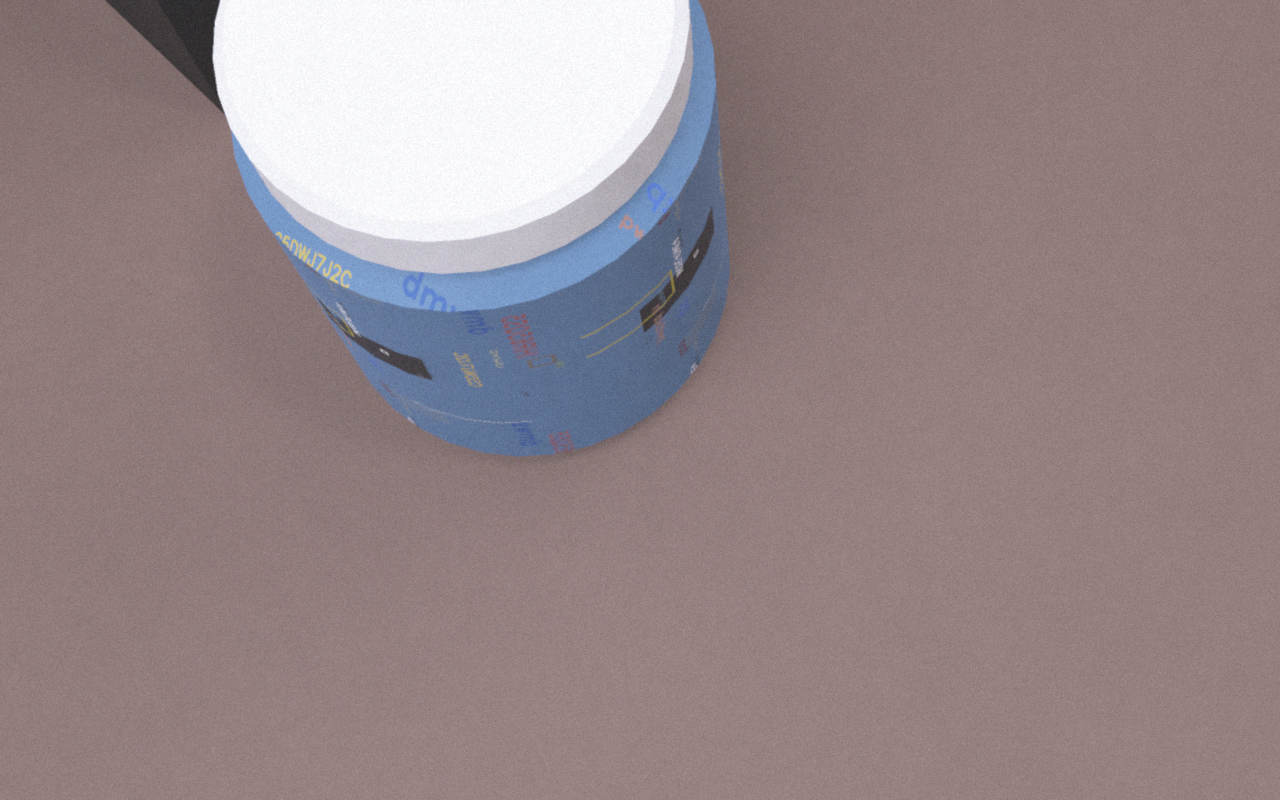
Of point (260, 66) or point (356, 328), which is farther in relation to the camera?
point (356, 328)

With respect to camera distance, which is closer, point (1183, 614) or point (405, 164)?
point (405, 164)

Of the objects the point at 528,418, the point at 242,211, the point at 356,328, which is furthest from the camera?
the point at 242,211

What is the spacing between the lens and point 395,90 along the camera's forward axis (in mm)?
247

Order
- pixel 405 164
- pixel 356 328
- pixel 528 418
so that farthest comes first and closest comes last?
pixel 528 418
pixel 356 328
pixel 405 164

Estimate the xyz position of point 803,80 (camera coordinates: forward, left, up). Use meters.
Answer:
(0.351, -0.033, 0.065)

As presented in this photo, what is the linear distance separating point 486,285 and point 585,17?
0.136 ft

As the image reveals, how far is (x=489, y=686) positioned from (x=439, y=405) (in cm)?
5.3

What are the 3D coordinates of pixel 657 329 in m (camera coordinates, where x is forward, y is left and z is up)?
(0.292, -0.003, 0.012)

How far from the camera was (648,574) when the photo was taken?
0.319 m

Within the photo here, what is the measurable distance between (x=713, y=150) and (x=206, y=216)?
0.415 feet

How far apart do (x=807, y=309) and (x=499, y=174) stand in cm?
10.7

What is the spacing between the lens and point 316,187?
0.243 meters

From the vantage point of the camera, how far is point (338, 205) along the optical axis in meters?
0.242

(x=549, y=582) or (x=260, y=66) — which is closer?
(x=260, y=66)

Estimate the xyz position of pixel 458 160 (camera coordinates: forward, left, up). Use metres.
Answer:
(0.243, 0.025, 0.034)

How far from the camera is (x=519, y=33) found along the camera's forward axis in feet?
0.816

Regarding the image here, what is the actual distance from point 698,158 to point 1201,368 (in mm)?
118

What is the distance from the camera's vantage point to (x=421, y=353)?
0.277 metres

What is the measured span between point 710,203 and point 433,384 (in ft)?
0.182

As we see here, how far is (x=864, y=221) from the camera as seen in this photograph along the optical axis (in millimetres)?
339

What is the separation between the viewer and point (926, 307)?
13.08 inches

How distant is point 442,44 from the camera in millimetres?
249
